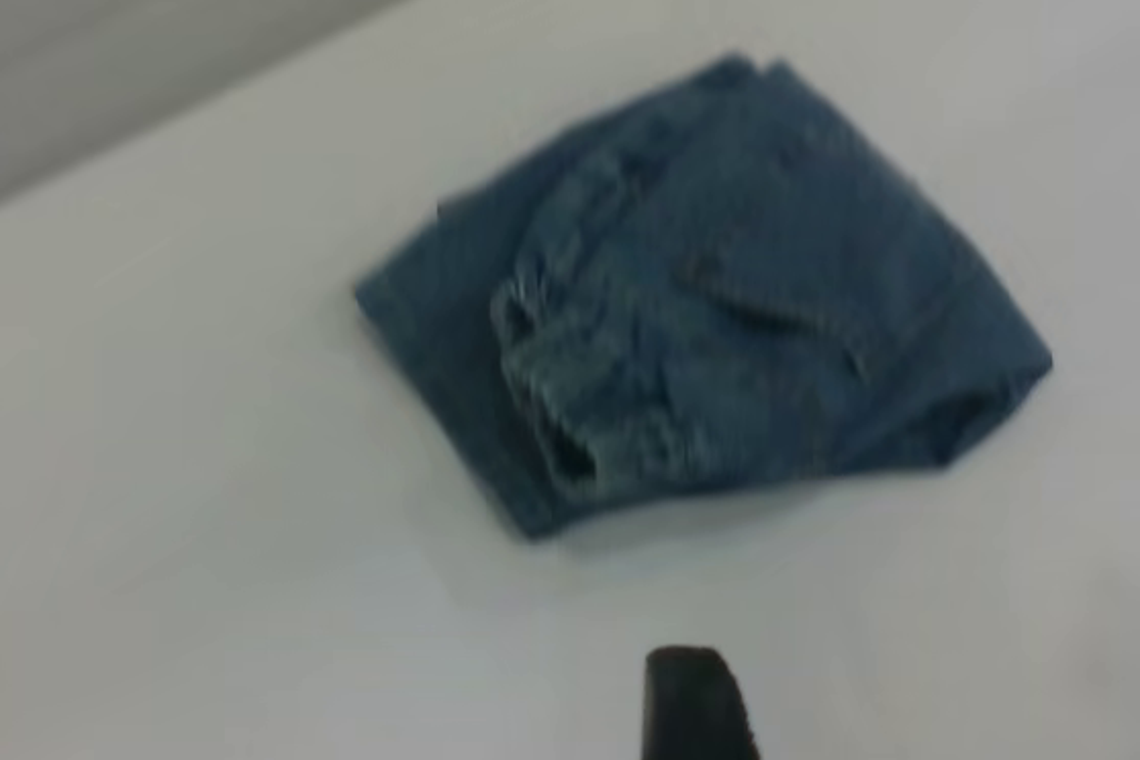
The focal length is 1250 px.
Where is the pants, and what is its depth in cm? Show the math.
Position in the image: (732, 287)
Edge pixels: (488, 485), (912, 186)
Apparent size = sqrt((912 - 488)^2 + (485 - 186)^2) = 519 px
True size ≈ 25.7 cm
Distance from the camera = focal length * true size / apparent size = 1250 * 25.7 / 519 = 61.9 cm
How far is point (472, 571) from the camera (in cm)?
59.4
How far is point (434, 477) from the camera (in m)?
0.61
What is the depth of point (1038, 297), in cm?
67.0
